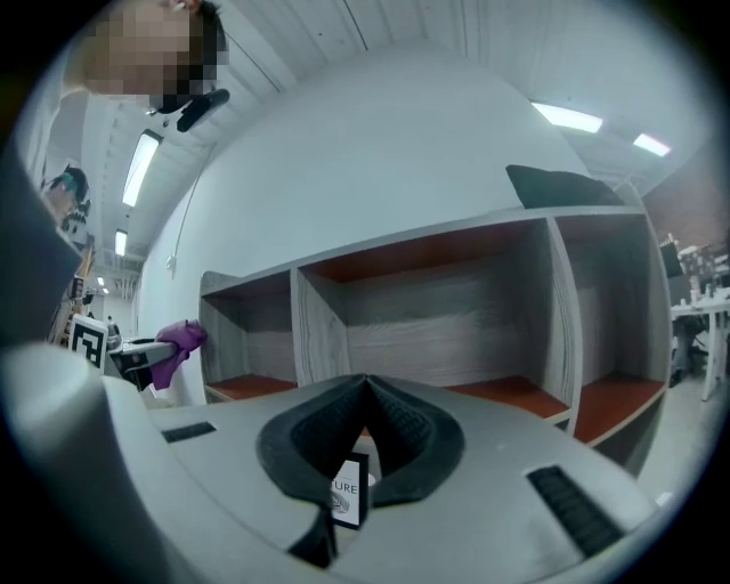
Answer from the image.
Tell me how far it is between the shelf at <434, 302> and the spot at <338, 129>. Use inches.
23.7
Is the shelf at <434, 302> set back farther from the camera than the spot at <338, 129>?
no
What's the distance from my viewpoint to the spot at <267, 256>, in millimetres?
440
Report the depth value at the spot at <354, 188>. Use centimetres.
37.5
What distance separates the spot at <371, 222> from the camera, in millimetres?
346
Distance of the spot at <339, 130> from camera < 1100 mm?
yes
